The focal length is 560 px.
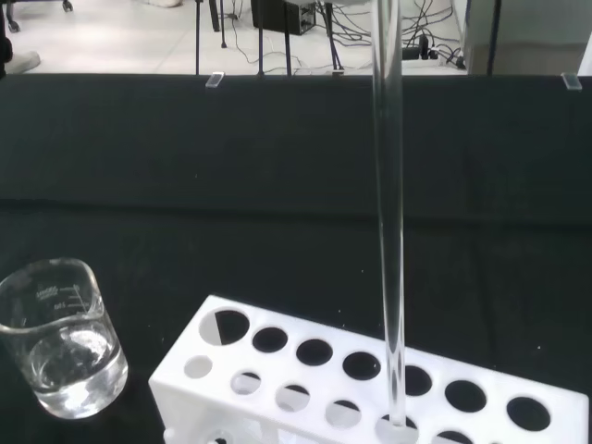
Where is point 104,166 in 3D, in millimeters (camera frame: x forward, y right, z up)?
(672, -230, 66)

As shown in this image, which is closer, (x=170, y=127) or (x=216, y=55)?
(x=170, y=127)

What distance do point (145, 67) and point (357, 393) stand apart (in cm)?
266.2

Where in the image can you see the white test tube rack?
(186, 366)

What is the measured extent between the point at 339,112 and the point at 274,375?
1.625ft

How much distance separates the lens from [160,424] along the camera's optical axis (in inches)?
15.79

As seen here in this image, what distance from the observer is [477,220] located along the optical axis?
0.557m

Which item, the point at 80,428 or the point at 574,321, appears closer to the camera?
the point at 80,428

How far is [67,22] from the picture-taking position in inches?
128.73

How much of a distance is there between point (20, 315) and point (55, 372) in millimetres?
49

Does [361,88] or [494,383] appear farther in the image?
[361,88]

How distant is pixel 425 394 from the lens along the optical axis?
0.302 meters

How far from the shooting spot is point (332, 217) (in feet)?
1.879

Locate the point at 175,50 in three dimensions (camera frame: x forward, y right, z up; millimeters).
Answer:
(2867, -622, 872)

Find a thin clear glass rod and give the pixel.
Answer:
(388, 186)

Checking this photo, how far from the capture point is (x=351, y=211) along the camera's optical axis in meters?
0.579

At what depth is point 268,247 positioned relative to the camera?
0.543 meters

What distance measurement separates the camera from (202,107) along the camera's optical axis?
0.781m

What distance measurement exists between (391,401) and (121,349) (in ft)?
0.744
